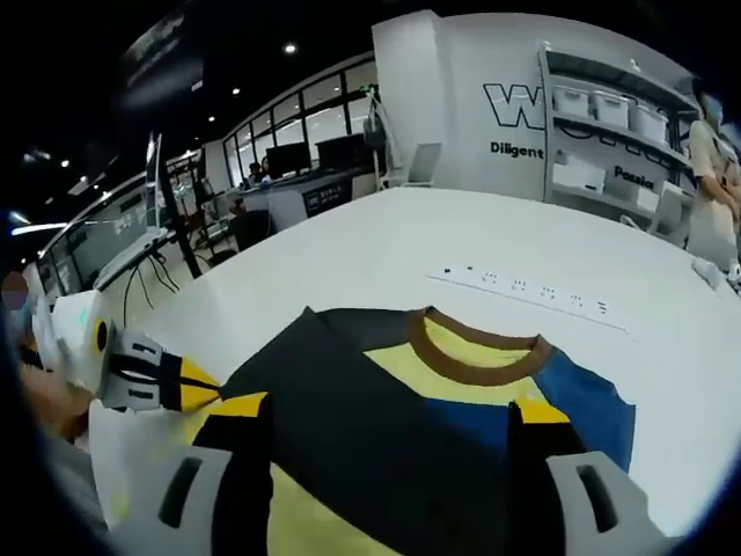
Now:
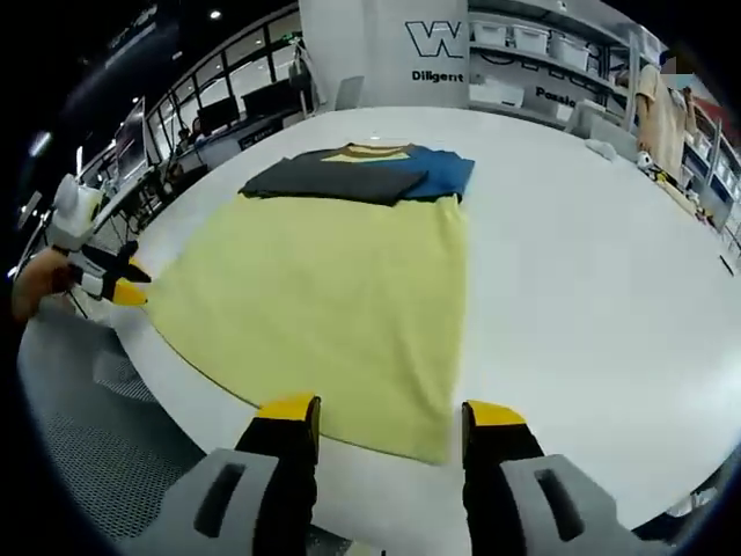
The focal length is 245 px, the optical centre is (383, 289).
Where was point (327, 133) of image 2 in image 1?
[394, 241]
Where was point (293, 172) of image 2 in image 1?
[313, 379]
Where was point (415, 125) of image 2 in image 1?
[523, 251]
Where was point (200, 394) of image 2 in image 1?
out of view
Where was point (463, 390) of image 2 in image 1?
out of view
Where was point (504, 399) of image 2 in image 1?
out of view
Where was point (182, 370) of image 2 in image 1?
out of view
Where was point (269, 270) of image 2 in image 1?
out of view
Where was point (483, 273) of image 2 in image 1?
out of view
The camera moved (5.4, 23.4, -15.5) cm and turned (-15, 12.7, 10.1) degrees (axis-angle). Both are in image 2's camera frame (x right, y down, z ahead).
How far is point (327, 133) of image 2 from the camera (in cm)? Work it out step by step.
Match in image 1: (394, 241)
Lens distortion: too large to triangulate
Depth ≈ 56.7 cm
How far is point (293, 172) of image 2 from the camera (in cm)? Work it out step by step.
Match in image 1: (313, 379)
Lens distortion: too large to triangulate
Depth ≈ 34.9 cm
